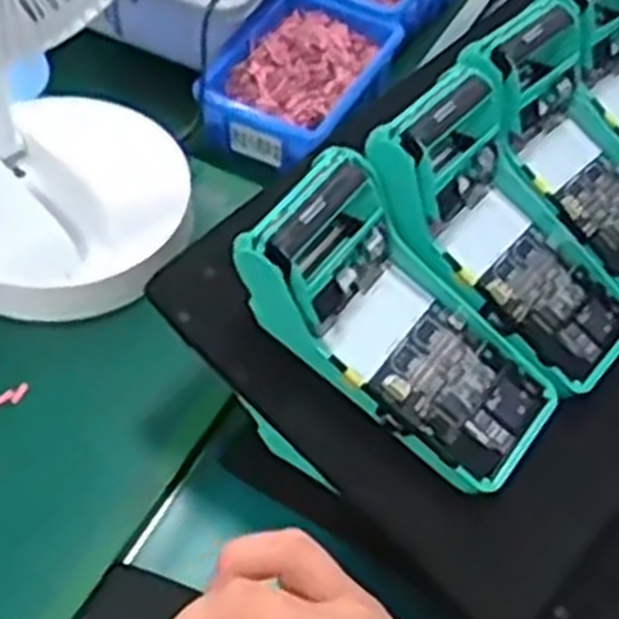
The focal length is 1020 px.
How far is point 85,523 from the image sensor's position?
1.710ft

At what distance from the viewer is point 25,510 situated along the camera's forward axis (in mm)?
524

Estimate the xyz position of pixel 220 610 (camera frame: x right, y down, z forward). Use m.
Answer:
(-0.029, 0.097, 0.324)

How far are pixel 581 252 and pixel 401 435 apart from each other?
15.5 centimetres

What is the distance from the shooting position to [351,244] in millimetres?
501

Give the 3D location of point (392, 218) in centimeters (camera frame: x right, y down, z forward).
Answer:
(4.2, -4.5, 51.2)

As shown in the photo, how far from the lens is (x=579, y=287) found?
1.828 ft

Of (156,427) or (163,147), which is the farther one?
(163,147)

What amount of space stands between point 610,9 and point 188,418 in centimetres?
36.1

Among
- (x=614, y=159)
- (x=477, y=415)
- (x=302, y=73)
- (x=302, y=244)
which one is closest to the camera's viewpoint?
(x=302, y=244)

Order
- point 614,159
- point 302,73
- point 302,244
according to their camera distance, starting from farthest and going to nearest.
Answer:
point 302,73 > point 614,159 > point 302,244

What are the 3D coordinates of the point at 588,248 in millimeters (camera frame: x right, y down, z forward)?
(155, -34, 560)

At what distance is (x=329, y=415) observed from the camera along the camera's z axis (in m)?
0.501

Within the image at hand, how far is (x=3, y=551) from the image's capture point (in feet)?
1.678

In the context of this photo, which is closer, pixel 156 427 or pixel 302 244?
pixel 302 244

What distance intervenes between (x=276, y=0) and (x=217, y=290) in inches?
12.73

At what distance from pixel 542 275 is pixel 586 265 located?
0.090 feet

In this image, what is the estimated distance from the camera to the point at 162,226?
61.9 cm

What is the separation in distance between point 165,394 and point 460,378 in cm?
16.5

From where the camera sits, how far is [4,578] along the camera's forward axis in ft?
1.653

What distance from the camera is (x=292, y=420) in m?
0.499

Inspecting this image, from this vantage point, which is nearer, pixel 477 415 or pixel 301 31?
pixel 477 415

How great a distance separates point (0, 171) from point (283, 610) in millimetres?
404
